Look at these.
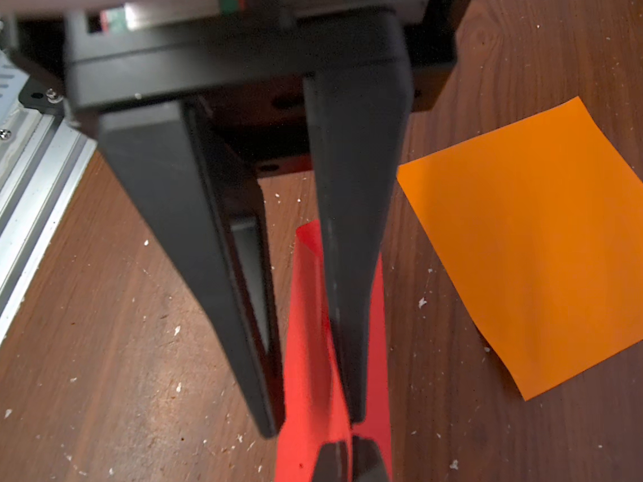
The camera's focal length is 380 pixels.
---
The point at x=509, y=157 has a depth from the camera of 0.333 meters.
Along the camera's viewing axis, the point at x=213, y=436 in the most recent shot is 0.243 meters out.
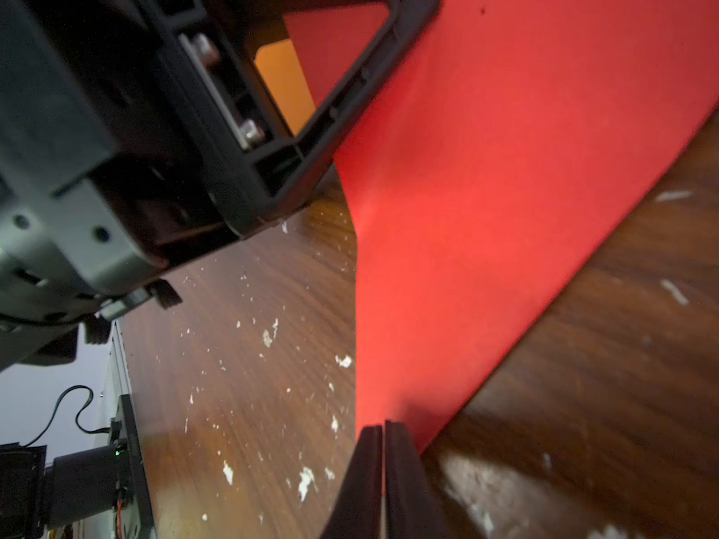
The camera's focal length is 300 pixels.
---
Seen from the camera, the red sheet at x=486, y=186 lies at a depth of 0.086 meters.
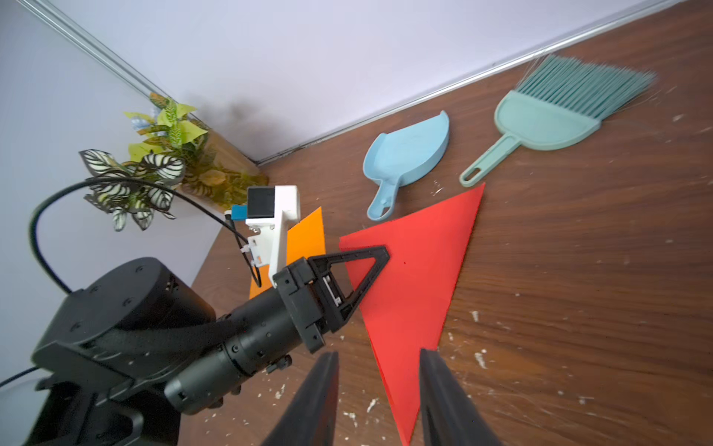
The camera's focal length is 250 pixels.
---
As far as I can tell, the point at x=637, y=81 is 0.257 meters from the camera.
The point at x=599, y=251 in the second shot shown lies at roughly 0.068 meters from the camera.
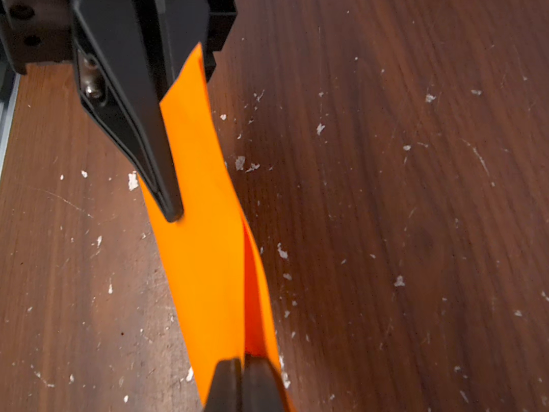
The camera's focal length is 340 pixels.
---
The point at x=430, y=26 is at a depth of 0.233 meters.
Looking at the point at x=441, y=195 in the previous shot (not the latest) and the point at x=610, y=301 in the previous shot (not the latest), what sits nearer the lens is the point at x=610, y=301 in the previous shot (not the latest).
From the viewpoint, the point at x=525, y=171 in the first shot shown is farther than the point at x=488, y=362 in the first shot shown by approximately 0.066 meters.
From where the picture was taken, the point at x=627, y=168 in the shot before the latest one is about 0.232 meters away.
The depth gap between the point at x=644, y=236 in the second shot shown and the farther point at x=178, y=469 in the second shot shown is 0.188 meters.
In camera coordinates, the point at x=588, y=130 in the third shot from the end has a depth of 0.070 meters.
